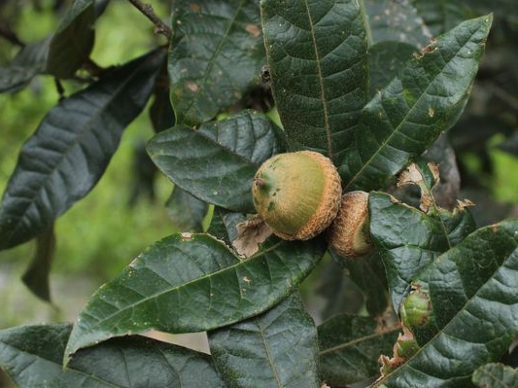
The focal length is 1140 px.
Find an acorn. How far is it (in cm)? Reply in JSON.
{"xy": [297, 194], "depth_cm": 28.1}
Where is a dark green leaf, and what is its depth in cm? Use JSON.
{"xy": [192, 288], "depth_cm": 28.5}
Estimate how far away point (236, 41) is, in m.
0.335
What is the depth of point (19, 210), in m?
0.352
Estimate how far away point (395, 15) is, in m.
0.363
